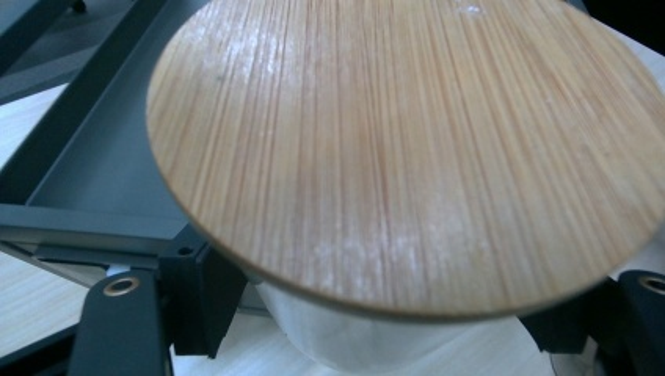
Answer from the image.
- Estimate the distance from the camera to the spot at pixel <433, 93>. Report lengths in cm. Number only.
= 5.7
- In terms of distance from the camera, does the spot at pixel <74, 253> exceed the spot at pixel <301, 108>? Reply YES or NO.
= YES
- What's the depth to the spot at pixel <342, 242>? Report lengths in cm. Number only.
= 4.3
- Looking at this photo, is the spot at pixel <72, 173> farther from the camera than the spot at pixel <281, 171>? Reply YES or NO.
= YES
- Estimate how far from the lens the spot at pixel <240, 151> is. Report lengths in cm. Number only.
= 5.1
